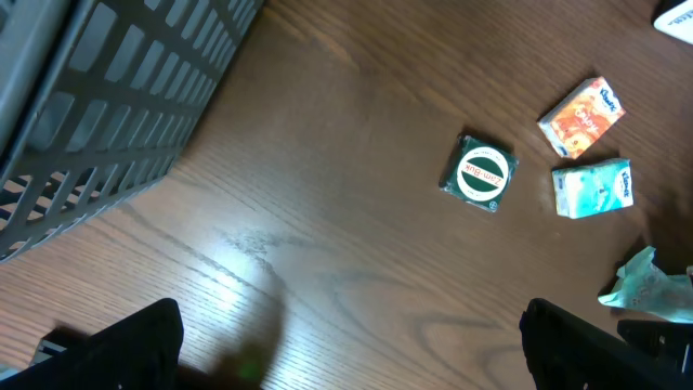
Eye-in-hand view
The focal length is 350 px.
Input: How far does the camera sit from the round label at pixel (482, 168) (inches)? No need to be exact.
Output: Roughly 14 inches.
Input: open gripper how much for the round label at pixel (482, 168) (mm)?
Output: Roughly 53 millimeters.
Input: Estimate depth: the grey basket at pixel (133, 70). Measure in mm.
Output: Roughly 174 millimeters.
